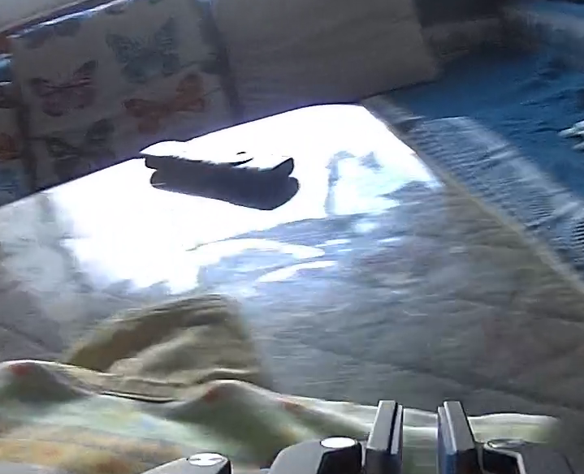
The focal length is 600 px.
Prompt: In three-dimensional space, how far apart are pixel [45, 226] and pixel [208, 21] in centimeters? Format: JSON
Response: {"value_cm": 140}

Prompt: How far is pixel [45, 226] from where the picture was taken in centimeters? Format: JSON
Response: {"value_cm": 49}

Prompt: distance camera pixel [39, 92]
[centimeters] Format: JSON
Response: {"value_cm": 165}

